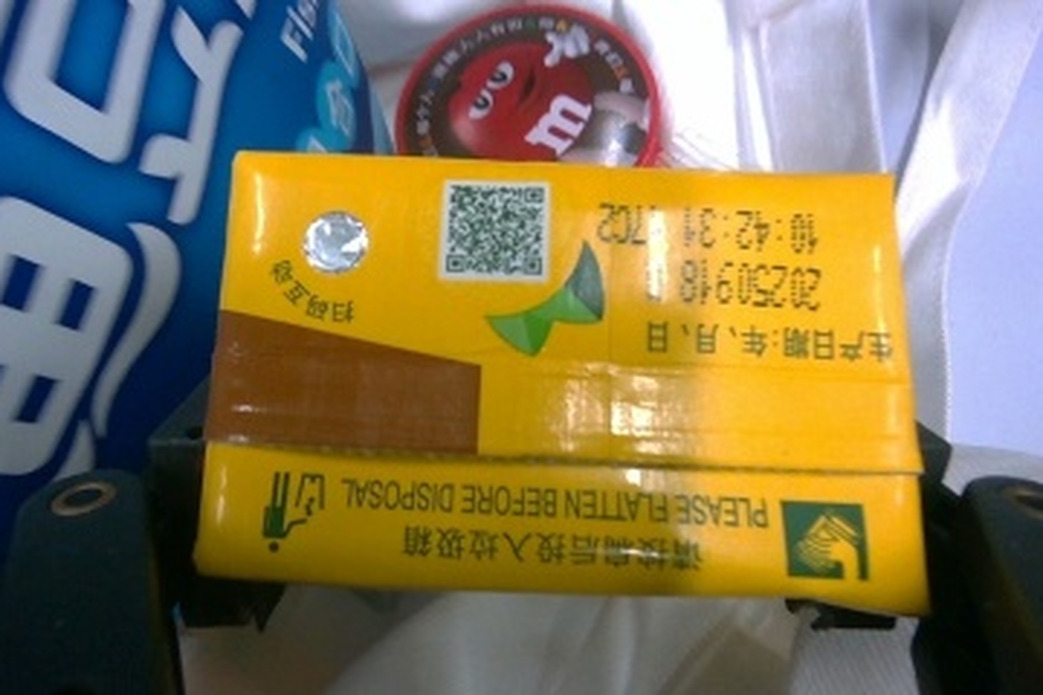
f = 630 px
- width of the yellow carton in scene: 47 millimeters.
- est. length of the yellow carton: 77 millimeters.
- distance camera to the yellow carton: 68 millimeters.
